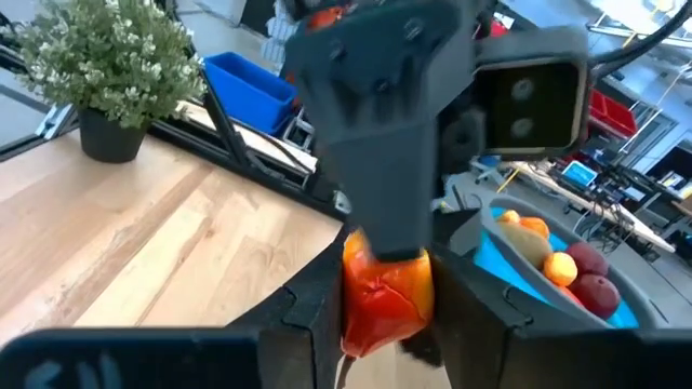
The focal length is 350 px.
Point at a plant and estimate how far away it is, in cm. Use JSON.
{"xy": [111, 65], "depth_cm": 37.1}
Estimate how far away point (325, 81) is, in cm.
11.4
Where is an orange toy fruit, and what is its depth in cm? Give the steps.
Pixel: (387, 287)
Endpoints: (343, 293), (432, 294)
Size in pixels = √((432 − 343)² + (294 − 293)²) = 89 px
Actual size ≈ 2.2 cm
Distance = focal length × actual size ÷ size in pixels = 350 × 2.2 ÷ 89 = 8.7 cm
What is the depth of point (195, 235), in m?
0.443
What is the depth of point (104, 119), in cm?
42.2
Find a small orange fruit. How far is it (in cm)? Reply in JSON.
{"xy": [510, 216], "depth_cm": 40.4}
